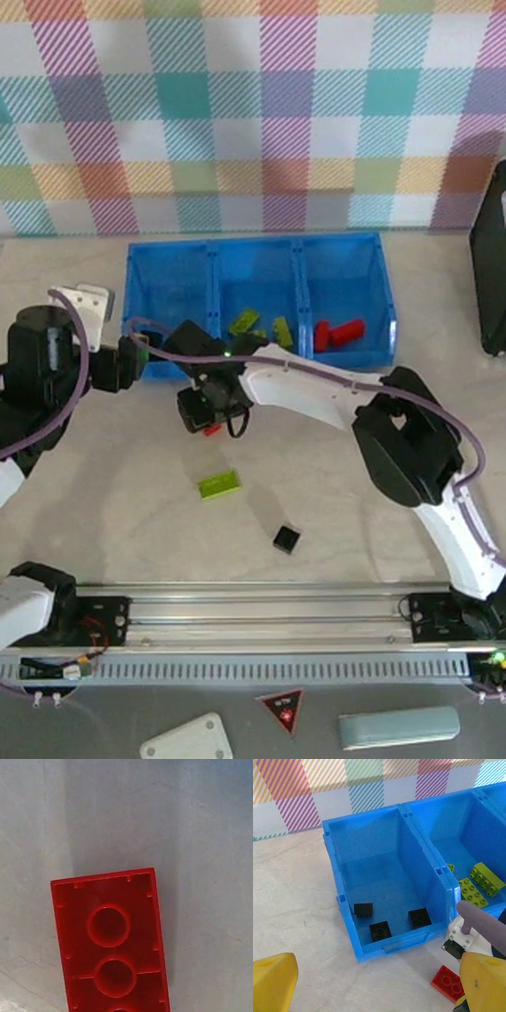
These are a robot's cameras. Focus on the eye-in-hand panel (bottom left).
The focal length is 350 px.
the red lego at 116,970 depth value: 10.7 centimeters
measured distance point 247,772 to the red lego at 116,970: 7.9 centimeters
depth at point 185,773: 12.3 centimeters
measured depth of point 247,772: 12.2 centimeters
